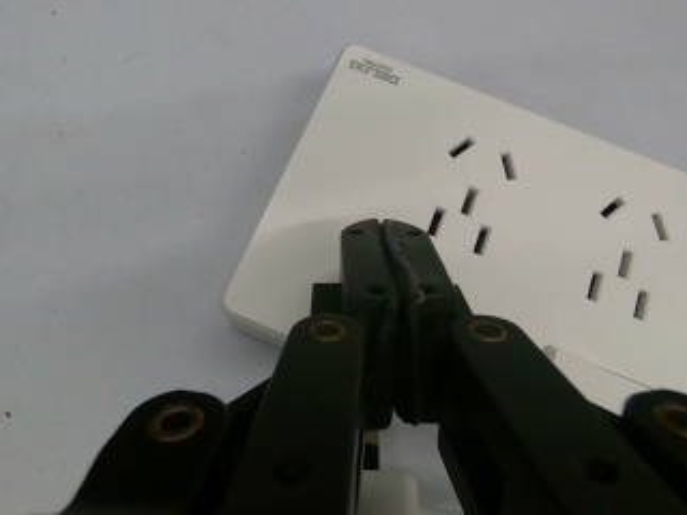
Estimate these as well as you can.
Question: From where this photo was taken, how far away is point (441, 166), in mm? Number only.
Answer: 124

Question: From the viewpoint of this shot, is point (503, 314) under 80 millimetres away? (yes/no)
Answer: No.

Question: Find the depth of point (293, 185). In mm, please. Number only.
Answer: 121

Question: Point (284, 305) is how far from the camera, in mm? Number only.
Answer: 112

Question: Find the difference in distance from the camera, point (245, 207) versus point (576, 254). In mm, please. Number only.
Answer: 24

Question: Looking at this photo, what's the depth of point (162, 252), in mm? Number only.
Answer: 138

